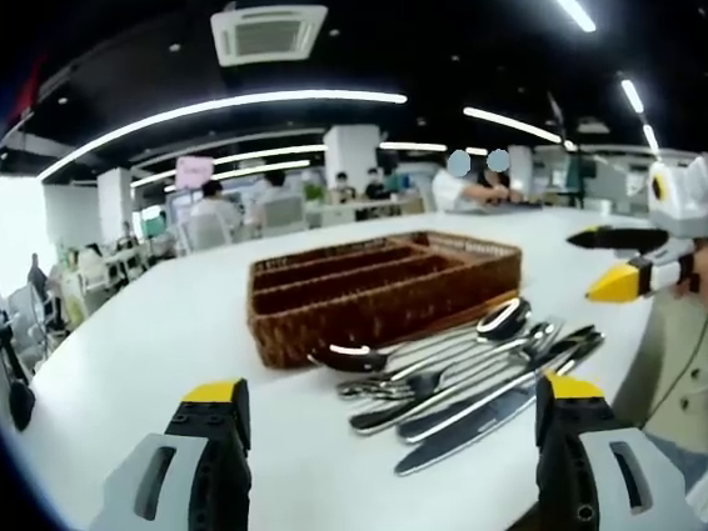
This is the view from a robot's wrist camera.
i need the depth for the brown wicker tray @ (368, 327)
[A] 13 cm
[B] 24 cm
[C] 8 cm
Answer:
[B] 24 cm
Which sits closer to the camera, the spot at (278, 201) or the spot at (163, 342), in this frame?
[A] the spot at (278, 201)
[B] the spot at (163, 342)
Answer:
[B] the spot at (163, 342)
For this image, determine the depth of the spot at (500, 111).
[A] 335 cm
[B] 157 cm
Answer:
[A] 335 cm
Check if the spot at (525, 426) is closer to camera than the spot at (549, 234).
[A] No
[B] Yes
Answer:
[B] Yes
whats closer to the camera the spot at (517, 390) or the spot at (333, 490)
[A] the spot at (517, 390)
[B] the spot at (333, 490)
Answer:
[B] the spot at (333, 490)
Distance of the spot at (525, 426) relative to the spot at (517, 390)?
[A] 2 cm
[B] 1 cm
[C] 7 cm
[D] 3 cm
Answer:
[D] 3 cm
